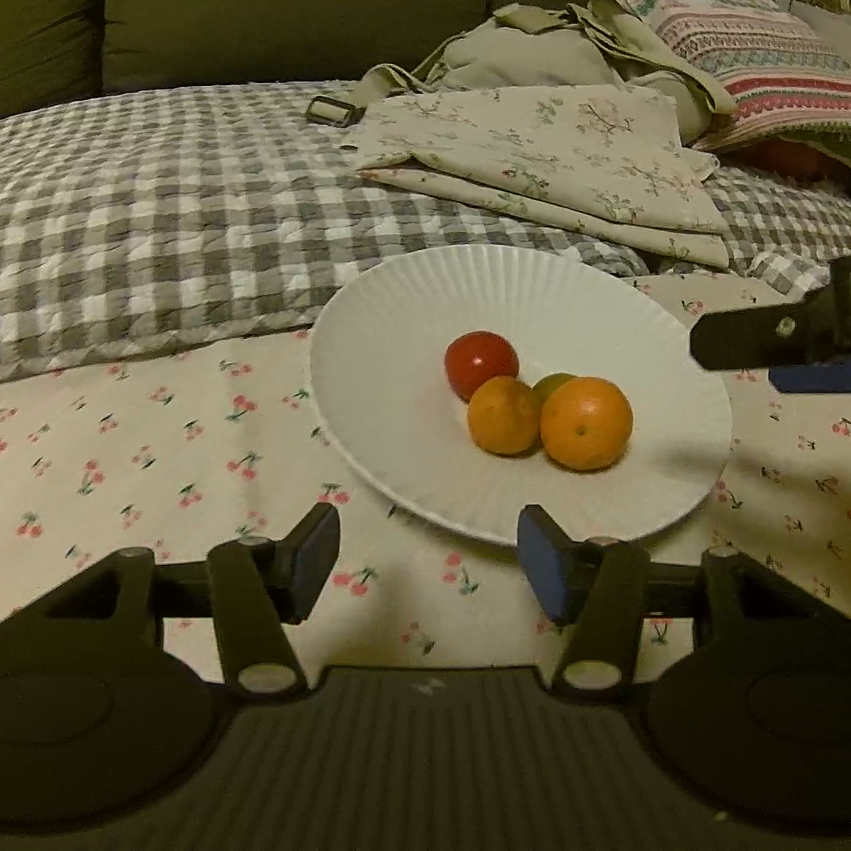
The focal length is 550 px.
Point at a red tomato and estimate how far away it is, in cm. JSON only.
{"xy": [481, 363], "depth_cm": 27.0}
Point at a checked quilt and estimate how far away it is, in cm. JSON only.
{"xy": [104, 244], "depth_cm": 28.2}
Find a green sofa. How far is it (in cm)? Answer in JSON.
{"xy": [289, 0], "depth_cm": 59.0}
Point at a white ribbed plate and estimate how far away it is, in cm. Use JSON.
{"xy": [407, 304], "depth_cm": 30.4}
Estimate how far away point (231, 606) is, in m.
0.075
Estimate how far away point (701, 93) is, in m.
0.454
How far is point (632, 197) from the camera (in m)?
0.403
